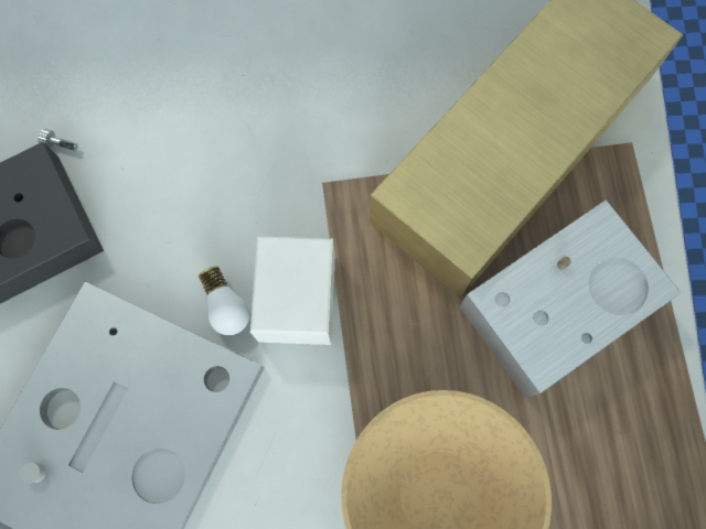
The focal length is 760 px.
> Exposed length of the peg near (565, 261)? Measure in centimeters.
about 0.9 cm
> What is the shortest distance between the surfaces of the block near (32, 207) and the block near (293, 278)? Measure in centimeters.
about 12.0 cm
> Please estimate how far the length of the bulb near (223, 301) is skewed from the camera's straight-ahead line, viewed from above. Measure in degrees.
about 24 degrees
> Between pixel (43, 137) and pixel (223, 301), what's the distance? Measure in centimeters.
about 19.4 cm
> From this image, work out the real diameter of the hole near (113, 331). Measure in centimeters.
about 0.6 cm
